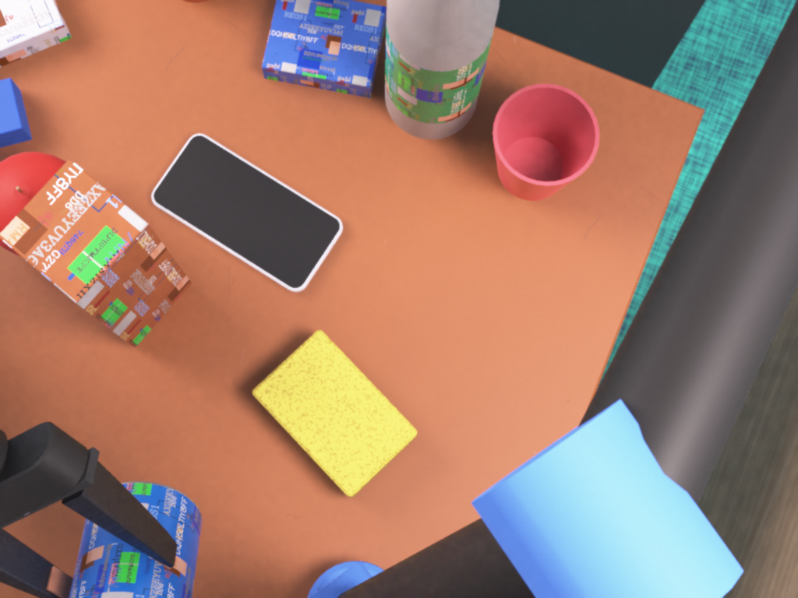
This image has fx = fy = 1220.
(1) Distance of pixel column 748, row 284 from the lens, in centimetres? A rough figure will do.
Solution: Approximately 38 cm.
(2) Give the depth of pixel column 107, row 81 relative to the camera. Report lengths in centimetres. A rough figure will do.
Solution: Estimated at 100 cm.
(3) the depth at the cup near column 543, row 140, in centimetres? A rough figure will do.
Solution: That's 99 cm.
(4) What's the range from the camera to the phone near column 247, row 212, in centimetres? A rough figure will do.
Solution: It's about 97 cm away.
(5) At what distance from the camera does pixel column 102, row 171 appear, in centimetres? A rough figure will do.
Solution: Approximately 99 cm.
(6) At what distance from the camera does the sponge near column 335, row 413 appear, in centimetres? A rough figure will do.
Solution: Close to 92 cm.
